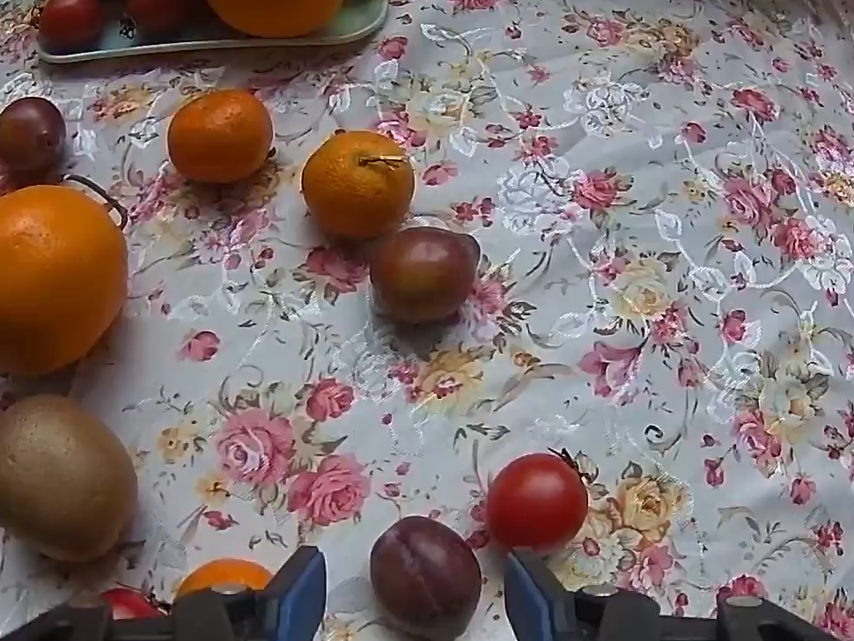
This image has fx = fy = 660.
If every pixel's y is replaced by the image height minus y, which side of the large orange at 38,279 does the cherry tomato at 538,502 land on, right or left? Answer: Right.
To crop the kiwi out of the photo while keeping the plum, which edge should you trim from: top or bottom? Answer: Top.
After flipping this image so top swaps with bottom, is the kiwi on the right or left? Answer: Left.
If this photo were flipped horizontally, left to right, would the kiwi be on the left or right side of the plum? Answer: Right.
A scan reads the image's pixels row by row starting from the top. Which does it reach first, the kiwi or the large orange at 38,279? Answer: The large orange.
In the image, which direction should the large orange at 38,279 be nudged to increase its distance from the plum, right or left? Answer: Left.
